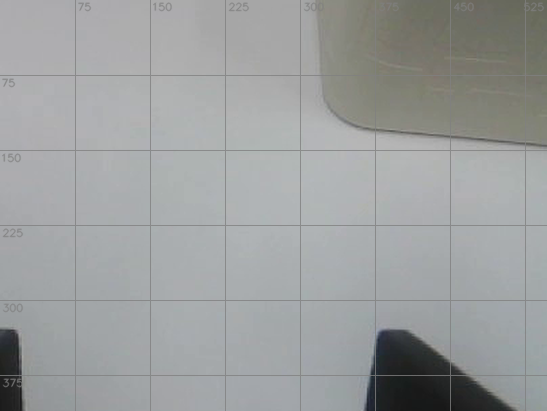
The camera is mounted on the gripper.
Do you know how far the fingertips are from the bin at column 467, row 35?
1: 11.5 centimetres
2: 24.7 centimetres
2
